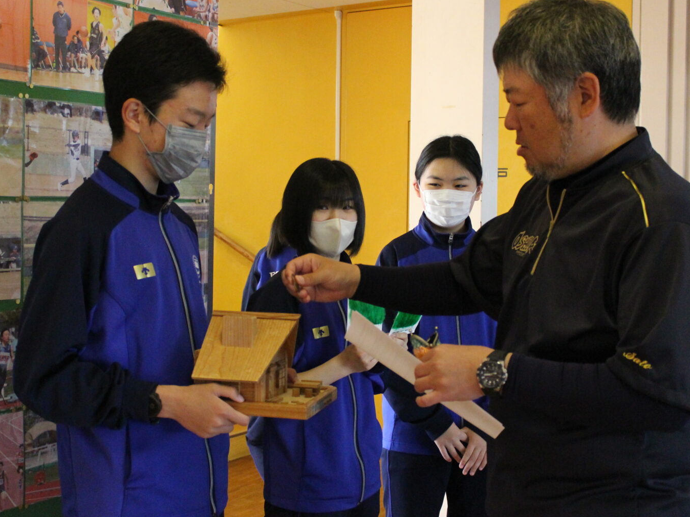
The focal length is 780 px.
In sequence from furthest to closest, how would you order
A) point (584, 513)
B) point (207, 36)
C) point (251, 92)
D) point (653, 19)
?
point (251, 92) → point (653, 19) → point (207, 36) → point (584, 513)

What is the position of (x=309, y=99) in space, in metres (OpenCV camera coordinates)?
(-0.30, -1.37, 6.68)

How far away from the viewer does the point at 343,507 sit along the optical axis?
2016mm

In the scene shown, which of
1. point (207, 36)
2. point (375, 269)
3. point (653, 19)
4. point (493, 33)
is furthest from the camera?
point (653, 19)

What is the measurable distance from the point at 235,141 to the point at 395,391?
5.08 metres

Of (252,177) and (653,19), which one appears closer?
(653,19)

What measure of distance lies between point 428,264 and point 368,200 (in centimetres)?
466

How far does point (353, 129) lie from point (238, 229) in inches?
56.5

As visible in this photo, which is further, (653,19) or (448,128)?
(653,19)

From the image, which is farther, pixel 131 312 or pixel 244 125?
pixel 244 125

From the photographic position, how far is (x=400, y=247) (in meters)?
2.61

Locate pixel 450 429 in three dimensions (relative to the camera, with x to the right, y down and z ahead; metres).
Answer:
(0.31, 0.51, 2.33)

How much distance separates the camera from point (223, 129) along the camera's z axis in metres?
7.16

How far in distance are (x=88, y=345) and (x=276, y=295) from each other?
63 cm

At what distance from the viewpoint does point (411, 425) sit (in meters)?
2.41

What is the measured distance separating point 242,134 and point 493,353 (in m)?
5.95

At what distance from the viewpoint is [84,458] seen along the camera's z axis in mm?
1511

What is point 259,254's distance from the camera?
2.55 meters

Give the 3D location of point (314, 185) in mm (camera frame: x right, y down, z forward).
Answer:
(-85, -203, 2177)

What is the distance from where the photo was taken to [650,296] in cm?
123

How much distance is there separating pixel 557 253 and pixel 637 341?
0.77 feet

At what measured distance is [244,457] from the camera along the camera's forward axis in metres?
5.32

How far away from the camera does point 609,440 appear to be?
1317 millimetres
